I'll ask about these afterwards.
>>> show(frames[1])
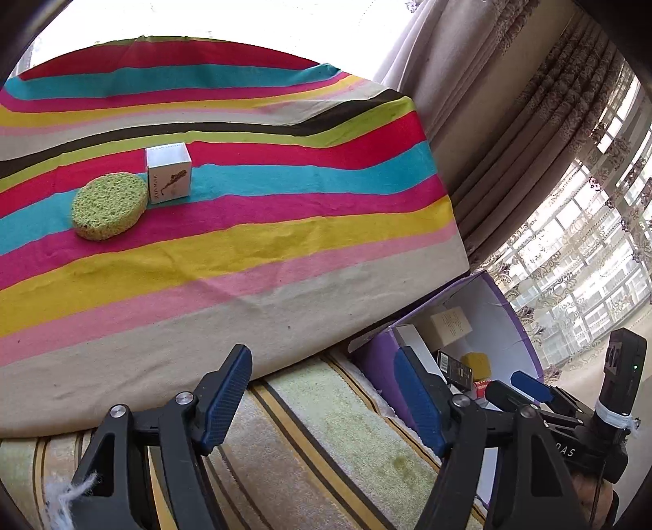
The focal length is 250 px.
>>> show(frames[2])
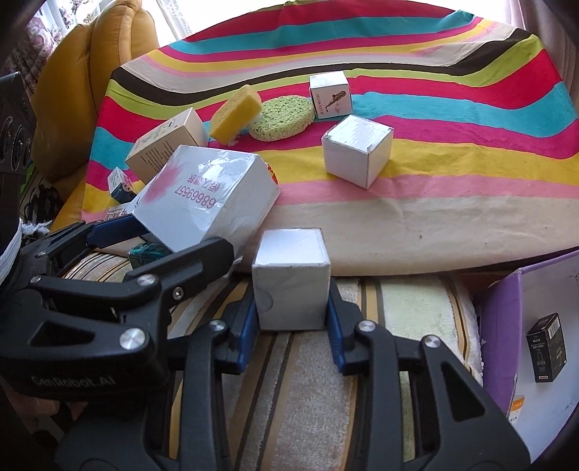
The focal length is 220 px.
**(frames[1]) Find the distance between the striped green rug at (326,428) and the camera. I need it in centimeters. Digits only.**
12.5

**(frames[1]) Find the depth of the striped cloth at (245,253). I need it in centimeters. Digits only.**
19.6

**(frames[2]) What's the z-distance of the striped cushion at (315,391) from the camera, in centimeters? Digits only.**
7.4

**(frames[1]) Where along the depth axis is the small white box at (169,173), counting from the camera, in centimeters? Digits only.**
17.2

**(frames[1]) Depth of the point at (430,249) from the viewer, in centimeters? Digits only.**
33.6

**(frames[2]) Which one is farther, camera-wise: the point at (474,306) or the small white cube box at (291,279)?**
point at (474,306)

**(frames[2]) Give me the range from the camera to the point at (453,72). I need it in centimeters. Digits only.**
25.6

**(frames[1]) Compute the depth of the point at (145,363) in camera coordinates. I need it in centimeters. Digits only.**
11.8

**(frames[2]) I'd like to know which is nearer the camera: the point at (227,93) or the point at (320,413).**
point at (320,413)

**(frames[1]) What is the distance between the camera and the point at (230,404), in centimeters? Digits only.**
8.2

